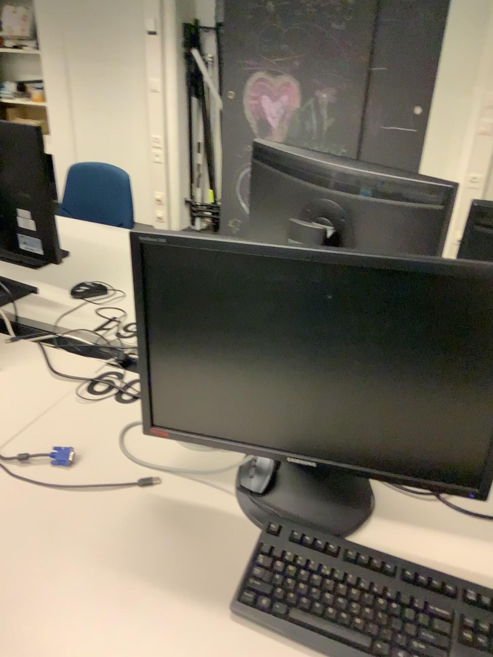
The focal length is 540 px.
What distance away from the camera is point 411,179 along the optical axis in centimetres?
120

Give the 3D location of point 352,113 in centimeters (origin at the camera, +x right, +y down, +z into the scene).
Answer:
(70, -138, 360)

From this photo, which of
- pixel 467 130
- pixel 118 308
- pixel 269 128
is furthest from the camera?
pixel 269 128

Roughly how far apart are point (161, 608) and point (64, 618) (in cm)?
13

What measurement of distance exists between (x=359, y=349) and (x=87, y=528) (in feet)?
1.75

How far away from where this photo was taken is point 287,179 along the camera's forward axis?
138 centimetres

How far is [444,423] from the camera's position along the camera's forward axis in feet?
2.59

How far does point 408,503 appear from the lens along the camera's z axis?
969 millimetres

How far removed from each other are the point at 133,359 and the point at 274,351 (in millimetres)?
654

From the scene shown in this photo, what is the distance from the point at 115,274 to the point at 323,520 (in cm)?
115

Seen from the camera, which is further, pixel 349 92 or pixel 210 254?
pixel 349 92

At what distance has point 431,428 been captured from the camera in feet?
2.62

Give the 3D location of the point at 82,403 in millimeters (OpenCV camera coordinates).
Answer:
(-356, 178, 1186)

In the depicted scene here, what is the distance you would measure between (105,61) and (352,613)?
169 inches

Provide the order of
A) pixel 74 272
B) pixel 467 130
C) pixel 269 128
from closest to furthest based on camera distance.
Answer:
pixel 74 272, pixel 467 130, pixel 269 128

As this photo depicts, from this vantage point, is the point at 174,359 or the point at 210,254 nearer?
the point at 210,254

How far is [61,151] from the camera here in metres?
4.55

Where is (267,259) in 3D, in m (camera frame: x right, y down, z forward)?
(0.03, -0.09, 0.76)

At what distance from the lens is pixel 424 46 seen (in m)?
3.31

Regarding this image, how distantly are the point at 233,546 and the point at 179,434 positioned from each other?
0.26 m

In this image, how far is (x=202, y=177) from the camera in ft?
14.3

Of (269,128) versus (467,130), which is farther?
(269,128)

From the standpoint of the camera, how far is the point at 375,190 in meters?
1.25
